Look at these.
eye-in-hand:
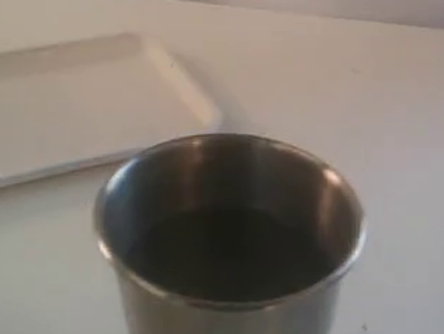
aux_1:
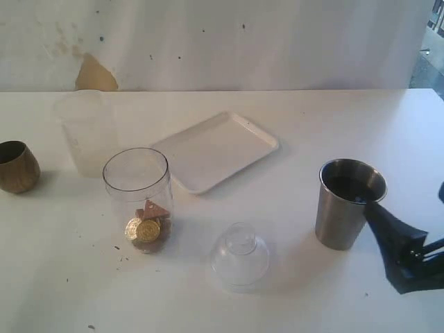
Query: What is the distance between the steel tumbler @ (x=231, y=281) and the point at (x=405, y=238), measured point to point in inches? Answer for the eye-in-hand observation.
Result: 7.3 inches
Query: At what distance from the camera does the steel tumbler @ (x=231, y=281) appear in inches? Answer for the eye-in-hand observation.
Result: 9.4 inches
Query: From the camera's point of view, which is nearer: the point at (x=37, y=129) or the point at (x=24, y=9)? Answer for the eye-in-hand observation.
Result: the point at (x=37, y=129)
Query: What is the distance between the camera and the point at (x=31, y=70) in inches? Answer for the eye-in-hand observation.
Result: 22.5 inches
